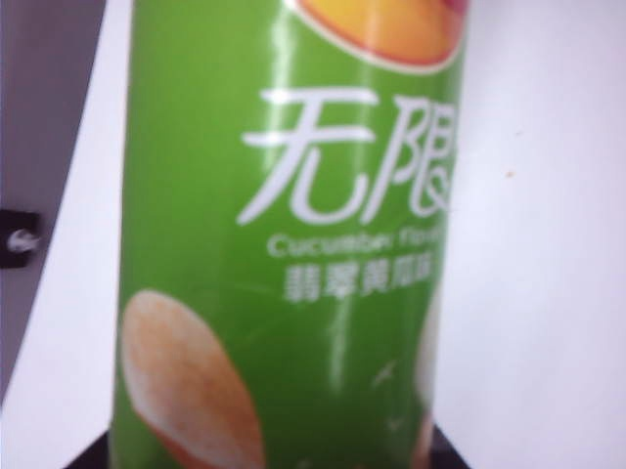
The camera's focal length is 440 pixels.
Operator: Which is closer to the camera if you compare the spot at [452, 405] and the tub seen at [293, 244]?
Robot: The tub seen at [293, 244] is closest.
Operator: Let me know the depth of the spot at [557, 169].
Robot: Estimated at 9.0 inches.
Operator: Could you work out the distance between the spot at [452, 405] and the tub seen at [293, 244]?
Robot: Around 8.4 inches.
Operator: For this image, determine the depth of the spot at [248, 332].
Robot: The camera is 2.1 inches from the spot at [248, 332].
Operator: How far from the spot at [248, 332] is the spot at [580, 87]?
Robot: Looks like 9.5 inches.
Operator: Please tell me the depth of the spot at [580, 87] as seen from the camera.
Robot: I'd estimate 9.0 inches.
